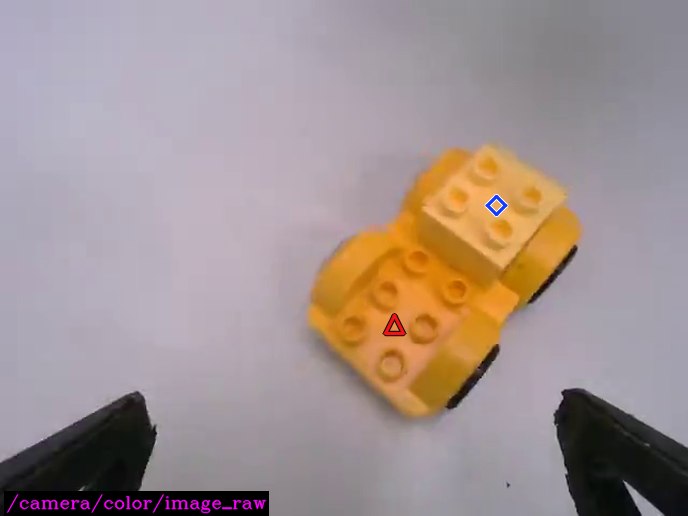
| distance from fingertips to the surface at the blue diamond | 8.2 centimetres |
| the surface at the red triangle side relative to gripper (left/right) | right |
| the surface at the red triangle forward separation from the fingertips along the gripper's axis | 4.5 centimetres |
